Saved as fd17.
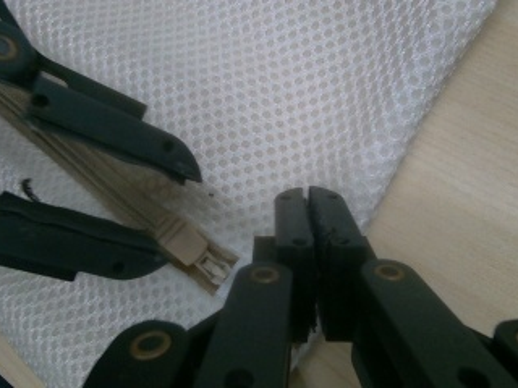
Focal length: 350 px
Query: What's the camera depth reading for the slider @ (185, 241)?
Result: 0.113 metres or so.
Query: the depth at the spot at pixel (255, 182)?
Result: It's roughly 0.113 metres from the lens.
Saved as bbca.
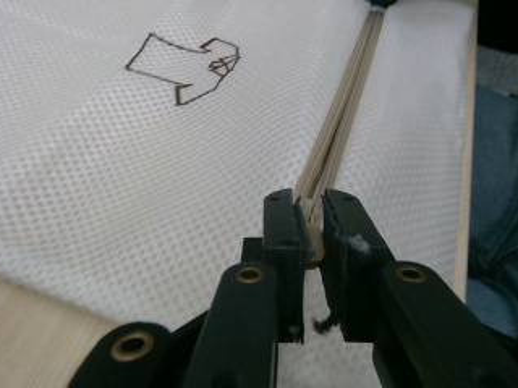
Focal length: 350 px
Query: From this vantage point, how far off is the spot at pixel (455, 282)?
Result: That's 0.168 metres.
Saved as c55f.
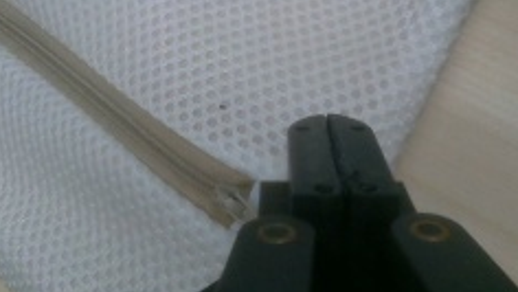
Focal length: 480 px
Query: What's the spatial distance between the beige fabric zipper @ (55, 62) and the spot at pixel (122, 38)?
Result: roughly 0.025 metres
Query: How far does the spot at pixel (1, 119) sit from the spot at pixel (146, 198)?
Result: They're about 0.066 metres apart.
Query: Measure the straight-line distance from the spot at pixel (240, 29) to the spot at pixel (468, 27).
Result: They're about 0.065 metres apart.
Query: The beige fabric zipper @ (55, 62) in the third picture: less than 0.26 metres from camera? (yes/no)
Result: yes
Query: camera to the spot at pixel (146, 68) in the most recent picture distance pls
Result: 0.148 metres, roughly.
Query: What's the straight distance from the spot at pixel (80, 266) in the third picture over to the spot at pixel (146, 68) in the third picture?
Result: Estimated: 0.060 metres.
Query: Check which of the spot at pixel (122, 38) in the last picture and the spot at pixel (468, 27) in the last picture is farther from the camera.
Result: The spot at pixel (122, 38) in the last picture is the more distant one.
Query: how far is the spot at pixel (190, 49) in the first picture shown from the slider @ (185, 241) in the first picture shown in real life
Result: About 0.068 metres apart.
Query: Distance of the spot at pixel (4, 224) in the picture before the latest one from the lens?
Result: Approximately 0.161 metres.
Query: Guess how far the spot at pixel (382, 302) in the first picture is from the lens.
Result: The camera is 0.054 metres from the spot at pixel (382, 302) in the first picture.
